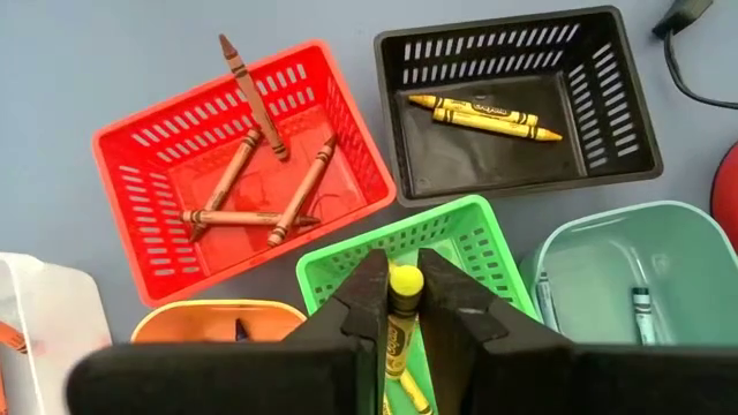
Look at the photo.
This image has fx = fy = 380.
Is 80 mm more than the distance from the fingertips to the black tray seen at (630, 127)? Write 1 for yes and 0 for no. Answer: 0
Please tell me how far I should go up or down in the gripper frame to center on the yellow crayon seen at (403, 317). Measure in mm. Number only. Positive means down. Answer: +3
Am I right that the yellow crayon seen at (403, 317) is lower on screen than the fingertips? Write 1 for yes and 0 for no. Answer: 1
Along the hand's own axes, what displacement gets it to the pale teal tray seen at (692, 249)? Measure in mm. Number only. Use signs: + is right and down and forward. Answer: (+177, +43, +95)
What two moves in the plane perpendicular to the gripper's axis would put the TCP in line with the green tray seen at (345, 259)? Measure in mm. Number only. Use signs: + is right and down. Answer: (-23, +53)
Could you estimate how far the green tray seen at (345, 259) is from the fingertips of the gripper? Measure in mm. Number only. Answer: 117
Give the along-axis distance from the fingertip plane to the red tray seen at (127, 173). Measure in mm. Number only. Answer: 126
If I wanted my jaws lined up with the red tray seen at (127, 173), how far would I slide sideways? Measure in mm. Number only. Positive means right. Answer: -158
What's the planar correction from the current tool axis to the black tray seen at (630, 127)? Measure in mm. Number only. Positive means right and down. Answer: (+151, -21)
